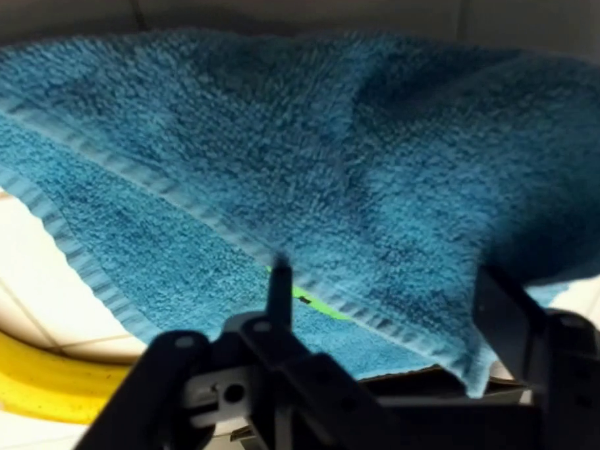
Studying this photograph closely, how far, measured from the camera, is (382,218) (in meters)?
0.16

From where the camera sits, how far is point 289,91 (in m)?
0.15

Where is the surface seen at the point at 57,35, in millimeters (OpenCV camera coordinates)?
(-82, -64, 165)

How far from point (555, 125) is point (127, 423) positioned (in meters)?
0.13

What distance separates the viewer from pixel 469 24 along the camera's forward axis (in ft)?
0.58

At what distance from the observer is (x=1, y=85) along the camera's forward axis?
5.78 inches

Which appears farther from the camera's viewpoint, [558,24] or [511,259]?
[558,24]

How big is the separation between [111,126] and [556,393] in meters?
0.14

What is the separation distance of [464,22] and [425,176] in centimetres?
6.8

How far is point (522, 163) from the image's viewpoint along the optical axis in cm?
13.9

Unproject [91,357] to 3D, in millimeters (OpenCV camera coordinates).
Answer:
(-128, 82, 296)

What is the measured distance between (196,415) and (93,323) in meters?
0.19

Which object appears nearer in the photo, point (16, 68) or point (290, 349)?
point (290, 349)

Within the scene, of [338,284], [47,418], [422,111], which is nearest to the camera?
[422,111]

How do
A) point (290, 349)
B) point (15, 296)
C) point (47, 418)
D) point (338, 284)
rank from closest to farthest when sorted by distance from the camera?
point (290, 349), point (338, 284), point (15, 296), point (47, 418)

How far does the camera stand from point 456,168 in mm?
144

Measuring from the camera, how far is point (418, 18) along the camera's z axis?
0.17 meters

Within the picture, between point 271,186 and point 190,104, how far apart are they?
3.5 cm

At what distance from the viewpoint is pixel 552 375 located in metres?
0.10

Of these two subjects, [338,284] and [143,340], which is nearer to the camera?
[338,284]

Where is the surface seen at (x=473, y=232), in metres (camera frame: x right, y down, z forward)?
(0.055, 0.002, 0.155)

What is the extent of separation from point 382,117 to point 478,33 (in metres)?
0.06

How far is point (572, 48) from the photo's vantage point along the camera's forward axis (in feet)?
0.62
